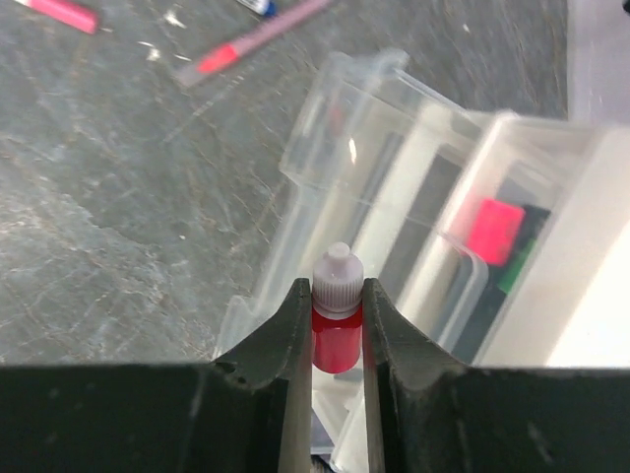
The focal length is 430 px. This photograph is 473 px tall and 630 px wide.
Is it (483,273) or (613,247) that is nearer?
(613,247)

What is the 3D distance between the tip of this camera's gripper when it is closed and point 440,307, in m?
0.111

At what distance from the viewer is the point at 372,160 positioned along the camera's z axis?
13.12 inches

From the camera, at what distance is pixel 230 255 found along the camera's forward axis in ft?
1.101

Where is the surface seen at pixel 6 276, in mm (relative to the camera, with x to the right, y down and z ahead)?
(-195, 25, 281)

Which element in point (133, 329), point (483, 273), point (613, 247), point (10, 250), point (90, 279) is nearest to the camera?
point (613, 247)

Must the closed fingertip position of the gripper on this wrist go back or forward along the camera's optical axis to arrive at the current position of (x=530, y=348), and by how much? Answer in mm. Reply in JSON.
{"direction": "forward", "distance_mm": 23}

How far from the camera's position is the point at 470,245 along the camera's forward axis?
23.0 centimetres

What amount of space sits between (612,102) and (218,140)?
1.306ft

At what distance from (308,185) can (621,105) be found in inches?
13.29

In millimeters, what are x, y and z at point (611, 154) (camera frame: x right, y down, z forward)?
(124, -34, 168)

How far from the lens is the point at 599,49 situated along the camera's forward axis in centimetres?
40.4

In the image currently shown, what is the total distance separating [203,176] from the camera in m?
0.308

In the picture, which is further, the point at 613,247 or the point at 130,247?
the point at 130,247

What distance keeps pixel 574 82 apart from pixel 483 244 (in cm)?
31.1

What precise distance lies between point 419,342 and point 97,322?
0.289m

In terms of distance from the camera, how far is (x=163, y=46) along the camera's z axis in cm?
27.3

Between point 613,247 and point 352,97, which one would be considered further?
point 352,97

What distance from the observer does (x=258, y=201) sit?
330mm

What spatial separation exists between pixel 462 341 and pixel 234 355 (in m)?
0.172

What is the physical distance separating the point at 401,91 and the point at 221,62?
0.425 feet

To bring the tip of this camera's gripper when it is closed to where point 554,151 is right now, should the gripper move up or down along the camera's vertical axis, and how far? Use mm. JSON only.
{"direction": "up", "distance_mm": 60}

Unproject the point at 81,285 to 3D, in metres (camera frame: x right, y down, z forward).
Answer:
(-0.159, 0.033, 0.301)

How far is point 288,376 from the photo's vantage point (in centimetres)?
6.8

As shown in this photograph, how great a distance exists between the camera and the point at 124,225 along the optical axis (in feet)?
0.980

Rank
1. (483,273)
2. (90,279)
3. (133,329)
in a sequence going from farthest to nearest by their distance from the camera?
(133,329)
(90,279)
(483,273)

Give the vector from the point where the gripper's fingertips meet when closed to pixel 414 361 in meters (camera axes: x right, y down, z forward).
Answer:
(0.009, 0.005, -0.073)
